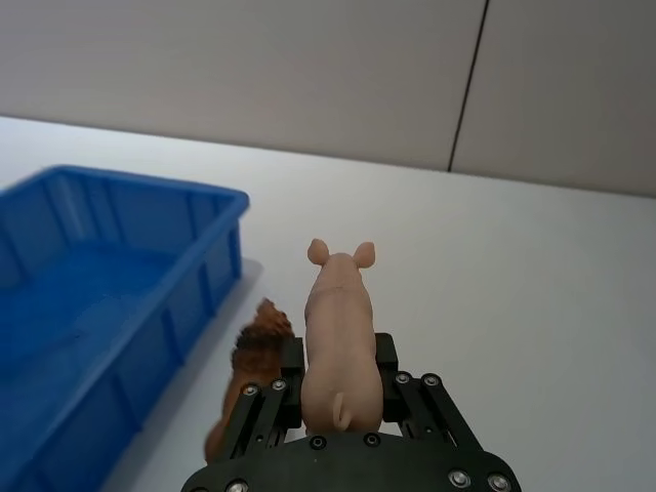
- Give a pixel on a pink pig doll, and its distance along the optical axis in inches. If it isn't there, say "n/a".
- (338, 318), 6.2 inches
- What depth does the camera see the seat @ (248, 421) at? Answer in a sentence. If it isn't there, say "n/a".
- n/a
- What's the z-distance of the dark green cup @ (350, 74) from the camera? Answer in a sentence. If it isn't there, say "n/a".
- n/a
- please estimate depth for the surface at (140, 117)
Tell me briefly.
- 23.6 inches, roughly.
